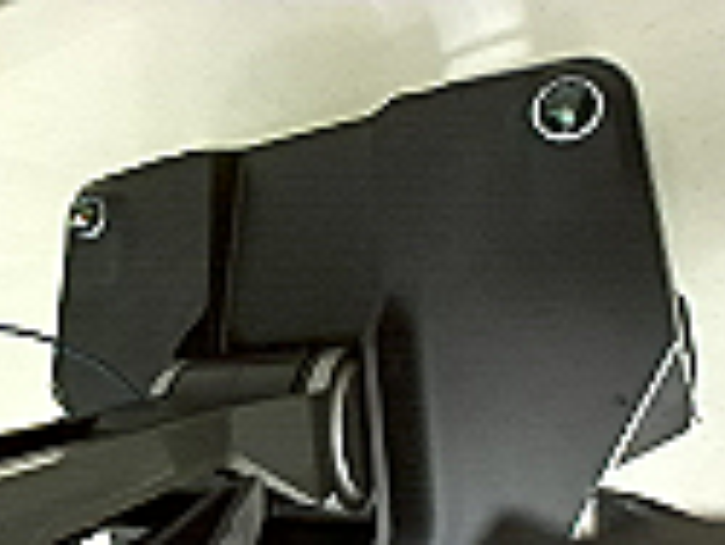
Prompt: Which is closest to the camera between point (x=258, y=472) and point (x=84, y=402)? Reply in plain English.
Response: Point (x=258, y=472) sits closer.

Prompt: Which one is farther, camera-wise: point (x=455, y=310) or point (x=124, y=269)? Reply in plain English.
Response: Point (x=124, y=269) is deeper.

Prompt: Checking: how far is point (x=530, y=286) from my camera right now? Reply in plain English.
Response: 42.3 centimeters.

Prompt: what is distance between point (x=165, y=397) and point (x=124, y=269)
Reply in plain English.
Response: My estimate is 26.8 centimeters.

Prompt: Is the gap between the camera and point (x=165, y=397) smaller than 90 centimeters? Reply YES or NO.
Response: YES

Prompt: From the camera, how far is point (x=669, y=281)? Reply in plain English.
Response: It's about 39.0 centimeters away.

Prompt: What is the direct line distance between point (x=669, y=281) and point (x=258, y=472)? Reply in plain English.
Response: Straight line: 32.4 centimeters.

